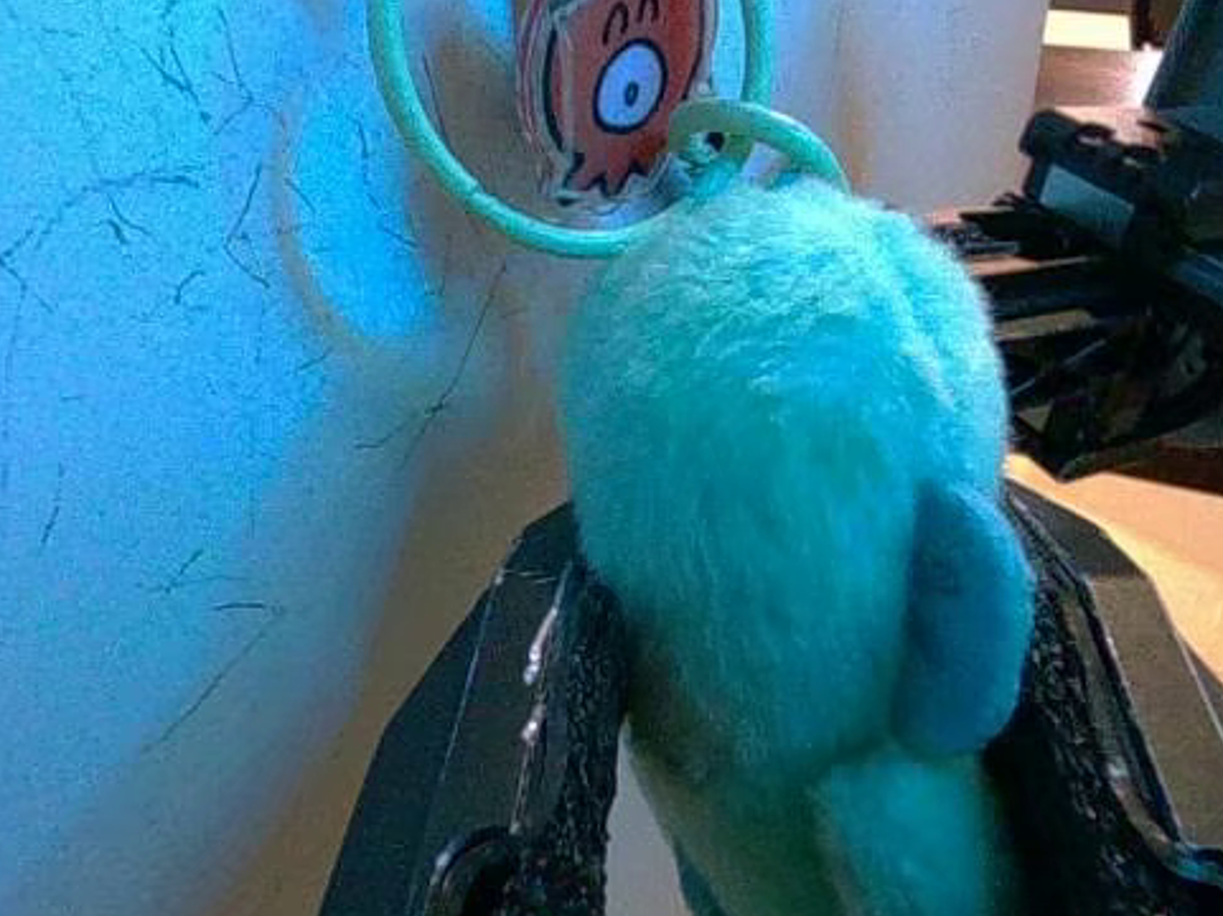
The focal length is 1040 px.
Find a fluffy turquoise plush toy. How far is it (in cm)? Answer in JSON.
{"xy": [784, 403], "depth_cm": 7.5}
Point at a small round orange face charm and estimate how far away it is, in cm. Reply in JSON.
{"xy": [614, 39], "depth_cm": 11.1}
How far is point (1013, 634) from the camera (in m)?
0.07
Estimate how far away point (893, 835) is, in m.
0.07
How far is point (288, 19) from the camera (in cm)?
9.2
